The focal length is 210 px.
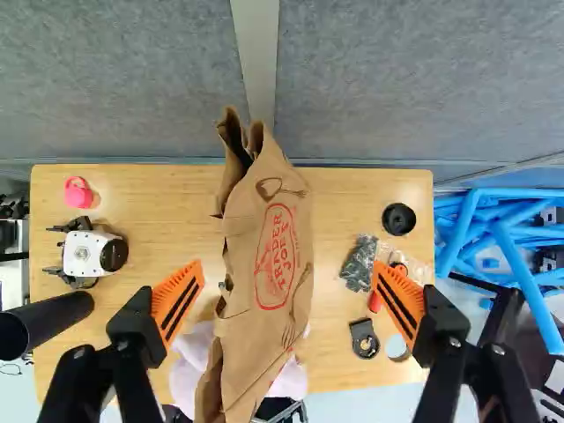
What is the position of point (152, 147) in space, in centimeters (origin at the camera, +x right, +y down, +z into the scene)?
(-33.3, -17.4, 51.0)

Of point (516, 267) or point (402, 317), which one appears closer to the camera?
point (402, 317)

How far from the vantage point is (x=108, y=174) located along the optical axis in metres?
0.52

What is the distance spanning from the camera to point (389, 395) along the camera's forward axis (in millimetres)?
1292

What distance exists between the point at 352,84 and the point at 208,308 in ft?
1.86

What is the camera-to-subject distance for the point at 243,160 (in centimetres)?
26.6

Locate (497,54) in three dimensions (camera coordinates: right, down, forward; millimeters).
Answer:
(241, -191, 232)

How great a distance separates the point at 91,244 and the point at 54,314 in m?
0.15

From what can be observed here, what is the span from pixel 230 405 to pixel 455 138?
0.65m

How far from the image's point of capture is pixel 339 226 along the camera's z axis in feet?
1.89

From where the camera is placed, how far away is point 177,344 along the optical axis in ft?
1.32

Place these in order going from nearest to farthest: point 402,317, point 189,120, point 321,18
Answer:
point 402,317 < point 321,18 < point 189,120

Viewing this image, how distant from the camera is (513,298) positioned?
92.9cm

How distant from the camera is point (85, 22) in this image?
0.621ft

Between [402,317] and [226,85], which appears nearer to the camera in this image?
[402,317]

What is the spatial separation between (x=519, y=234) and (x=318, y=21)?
1.67 metres

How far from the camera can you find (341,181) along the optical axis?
1.898ft
